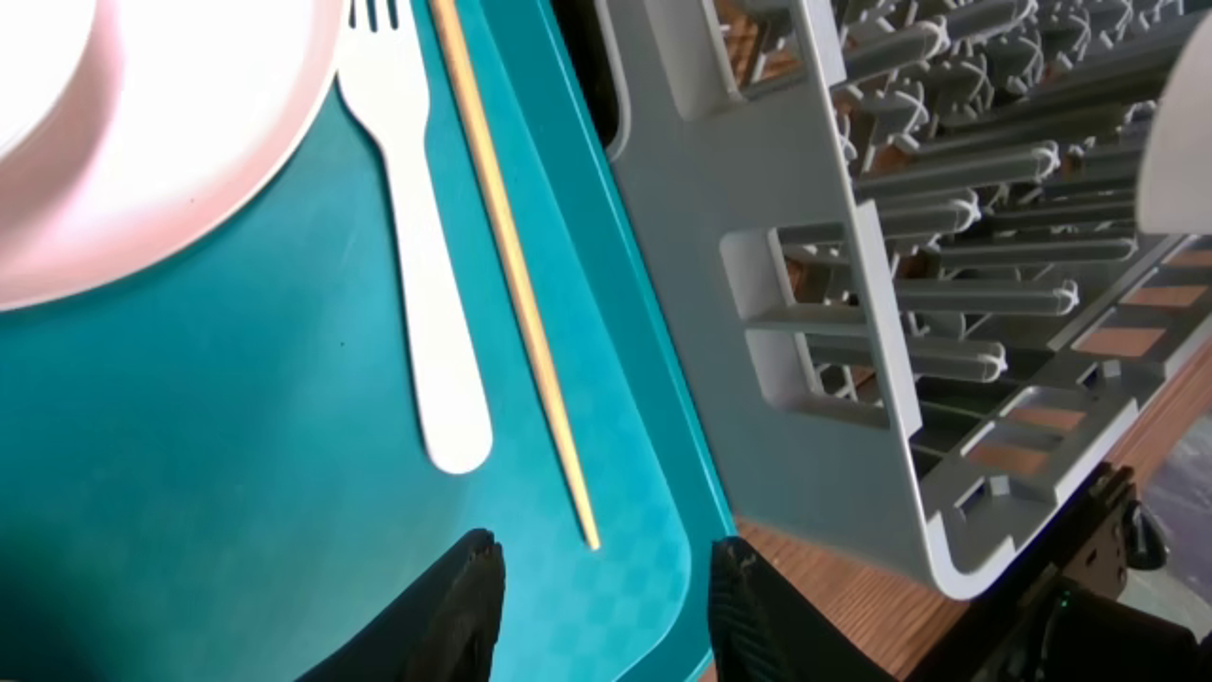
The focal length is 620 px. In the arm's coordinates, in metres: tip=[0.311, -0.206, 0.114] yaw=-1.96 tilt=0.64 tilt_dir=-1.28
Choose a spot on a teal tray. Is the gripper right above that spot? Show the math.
Teal tray: pixel (230, 504)
Where the gripper would land: (423, 425)
Gap right in the image ≈ -0.054 m
Gap up in the image ≈ -0.019 m
Image right, in the arm's axes = (cos(yaw), sin(yaw)) = (cos(-1.96), sin(-1.96)) = (-0.379, -0.925)
Image up, in the arm's axes = (-sin(yaw), cos(yaw)) = (0.925, -0.379)
Move = gap right · image right + gap up · image up = -0.054 · (-0.379, -0.925) + (-0.019) · (0.925, -0.379) = (0.003, 0.057) m
Goal = tip + move = (0.311, -0.206) + (0.003, 0.057) = (0.314, -0.149) m
Length of the move = √(0.003² + 0.057²) = 0.057 m
Lined up (within 0.02 m)? 0.057 ≥ 0.02, so no
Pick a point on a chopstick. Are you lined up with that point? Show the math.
Chopstick: pixel (451, 38)
Where the gripper would land: (423, 425)
Gap right in the image ≈ 0.009 m
Gap up in the image ≈ 0.120 m
Image right, in the arm's axes = (cos(yaw), sin(yaw)) = (cos(-1.96), sin(-1.96)) = (-0.379, -0.925)
Image up, in the arm's axes = (-sin(yaw), cos(yaw)) = (0.925, -0.379)
Move = gap right · image right + gap up · image up = 0.009 · (-0.379, -0.925) + 0.120 · (0.925, -0.379) = (0.108, -0.054) m
Goal = tip + move = (0.311, -0.206) + (0.108, -0.054) = (0.419, -0.260) m
Length of the move = √(0.108² + (-0.054)²) = 0.121 m
Lined up (within 0.02 m)? 0.121 ≥ 0.02, so no
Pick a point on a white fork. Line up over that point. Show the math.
White fork: pixel (381, 69)
Where the gripper would land: (423, 425)
Gap right in the image ≈ -0.012 m
Gap up in the image ≈ 0.106 m
Image right, in the arm's axes = (cos(yaw), sin(yaw)) = (cos(-1.96), sin(-1.96)) = (-0.379, -0.925)
Image up, in the arm's axes = (-sin(yaw), cos(yaw)) = (0.925, -0.379)
Move = gap right · image right + gap up · image up = -0.012 · (-0.379, -0.925) + 0.106 · (0.925, -0.379) = (0.103, -0.029) m
Goal = tip + move = (0.311, -0.206) + (0.103, -0.029) = (0.414, -0.235) m
Length of the move = √(0.103² + (-0.029)²) = 0.107 m
Lined up before moving (within 0.02 m)? 0.107 ≥ 0.02, so no
